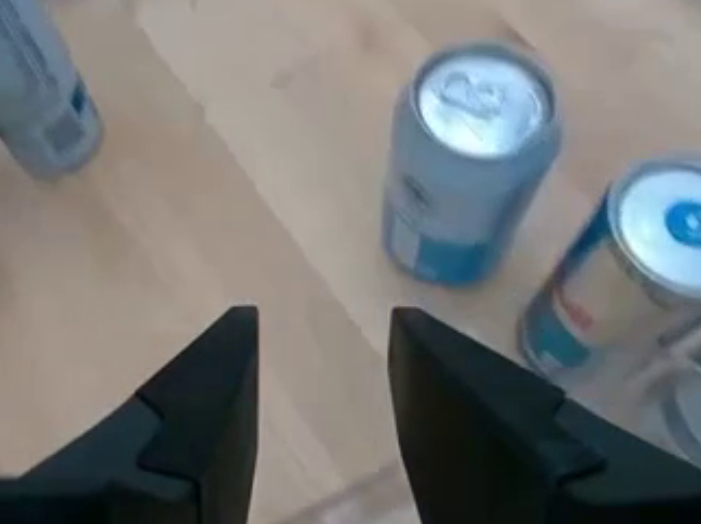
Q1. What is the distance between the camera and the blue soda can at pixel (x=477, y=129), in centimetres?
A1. 25.9

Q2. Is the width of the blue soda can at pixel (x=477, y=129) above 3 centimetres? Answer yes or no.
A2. yes

